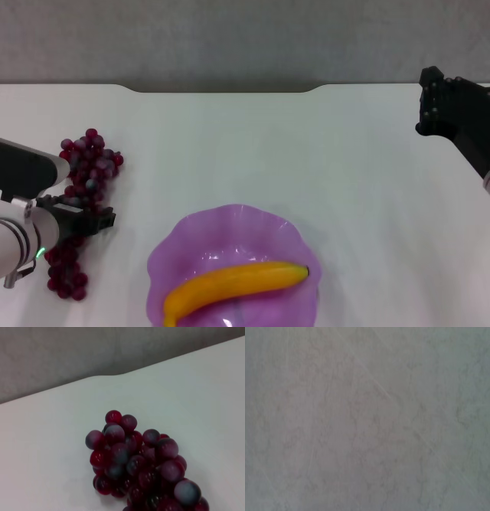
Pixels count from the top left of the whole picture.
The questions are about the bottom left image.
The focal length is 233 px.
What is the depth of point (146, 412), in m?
0.304
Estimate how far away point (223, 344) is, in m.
0.399
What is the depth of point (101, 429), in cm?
29.3
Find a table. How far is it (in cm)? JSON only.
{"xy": [57, 442], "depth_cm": 28.9}
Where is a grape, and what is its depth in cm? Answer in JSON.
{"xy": [137, 467], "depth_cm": 18.8}
